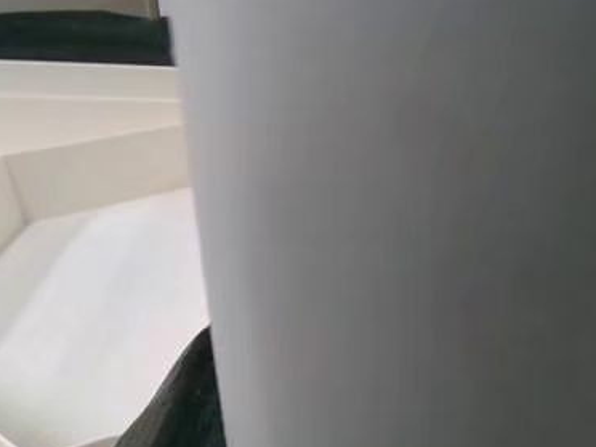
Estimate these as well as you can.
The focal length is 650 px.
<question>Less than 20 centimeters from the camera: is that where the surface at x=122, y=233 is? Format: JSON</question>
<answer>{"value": false}</answer>
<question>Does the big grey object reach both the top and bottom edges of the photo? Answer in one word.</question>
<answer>Yes</answer>
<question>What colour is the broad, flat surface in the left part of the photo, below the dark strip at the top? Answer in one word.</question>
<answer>White</answer>
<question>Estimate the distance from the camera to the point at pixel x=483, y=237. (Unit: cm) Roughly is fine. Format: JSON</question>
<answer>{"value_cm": 4}</answer>
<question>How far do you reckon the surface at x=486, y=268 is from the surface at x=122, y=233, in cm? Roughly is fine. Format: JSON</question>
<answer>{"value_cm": 33}</answer>
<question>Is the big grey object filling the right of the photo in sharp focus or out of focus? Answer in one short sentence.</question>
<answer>The grey object is out of focus.</answer>
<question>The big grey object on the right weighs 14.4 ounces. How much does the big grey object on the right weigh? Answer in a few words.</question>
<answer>14.4 ounces</answer>
